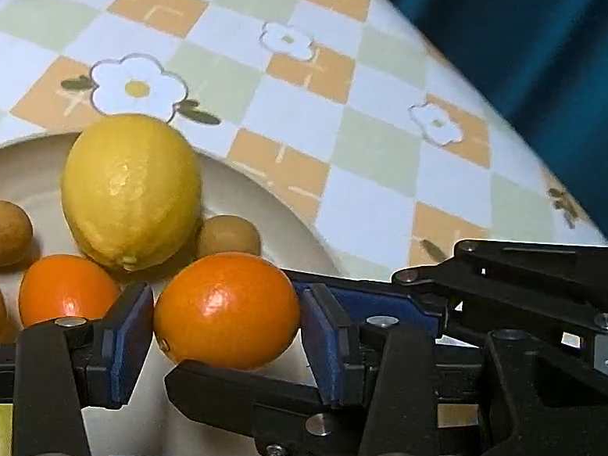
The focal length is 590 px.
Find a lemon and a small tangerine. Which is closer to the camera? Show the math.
Lemon: pixel (130, 189), depth ≈ 21.0 cm
Small tangerine: pixel (66, 291), depth ≈ 18.5 cm
Comparison: 18.5 < 21.0
Closer: small tangerine
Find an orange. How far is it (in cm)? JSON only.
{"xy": [227, 310], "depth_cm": 14.5}
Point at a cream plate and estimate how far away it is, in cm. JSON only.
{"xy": [264, 207], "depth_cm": 26.1}
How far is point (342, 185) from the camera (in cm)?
31.7
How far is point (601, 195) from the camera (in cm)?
44.5
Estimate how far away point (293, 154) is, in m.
0.322
